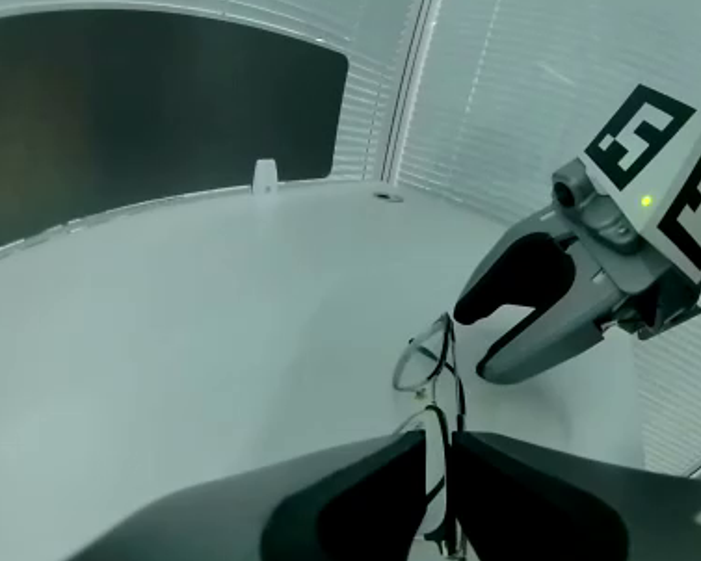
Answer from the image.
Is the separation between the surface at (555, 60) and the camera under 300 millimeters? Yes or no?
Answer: No.
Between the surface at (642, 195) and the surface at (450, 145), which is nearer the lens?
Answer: The surface at (642, 195).
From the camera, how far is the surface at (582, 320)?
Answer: 110 millimeters.
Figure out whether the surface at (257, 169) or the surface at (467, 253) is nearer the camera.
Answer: The surface at (467, 253).
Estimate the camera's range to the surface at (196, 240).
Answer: 317 millimeters.
